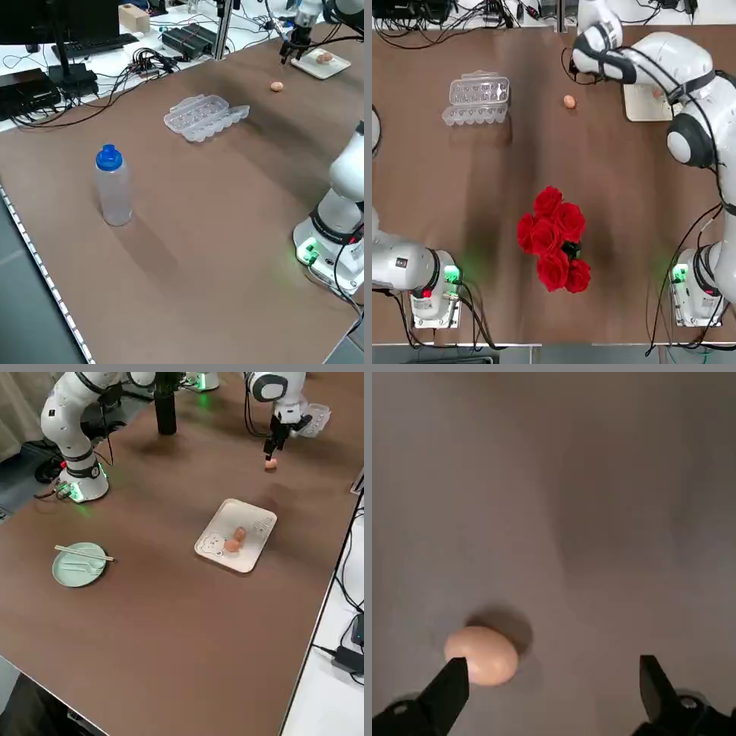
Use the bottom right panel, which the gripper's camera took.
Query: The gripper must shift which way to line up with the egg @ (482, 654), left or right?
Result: left
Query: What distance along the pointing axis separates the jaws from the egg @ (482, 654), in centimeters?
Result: 6
